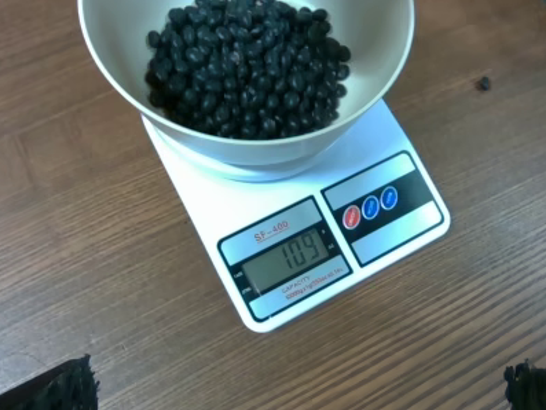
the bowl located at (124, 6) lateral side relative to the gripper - left
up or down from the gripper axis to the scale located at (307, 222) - down
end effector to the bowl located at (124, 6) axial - 20.3 centimetres
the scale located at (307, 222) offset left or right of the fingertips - 0.4 centimetres to the left
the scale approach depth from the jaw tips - 18.3 centimetres
